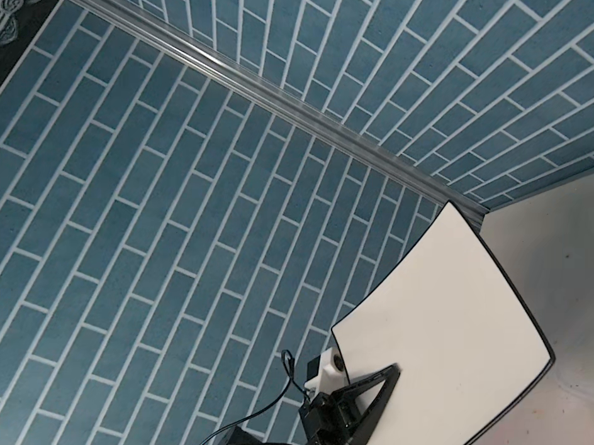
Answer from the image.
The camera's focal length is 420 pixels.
What depth would a depth sensor at the camera report for pixel x=408, y=57? Measure in m.
Answer: It's roughly 0.595 meters from the lens.
What depth would a depth sensor at the camera report for pixel x=414, y=414? Measure in m.
Answer: It's roughly 0.364 meters from the lens.
What depth would a depth sensor at the camera report for pixel x=126, y=406? Measure in m.
Answer: It's roughly 0.725 meters from the lens.
What depth would a depth sensor at the camera report for pixel x=355, y=186? Measure in m.
Answer: It's roughly 0.857 meters from the lens.
What depth would a depth sensor at the camera report for pixel x=412, y=105? Measure in m.
Answer: It's roughly 0.684 meters from the lens.
What depth would a depth sensor at the camera report for pixel x=67, y=336? Measure in m.
Answer: It's roughly 0.735 meters from the lens.
Distance of pixel x=266, y=197 from the lens? Measure in m.
Answer: Maybe 0.825 meters.
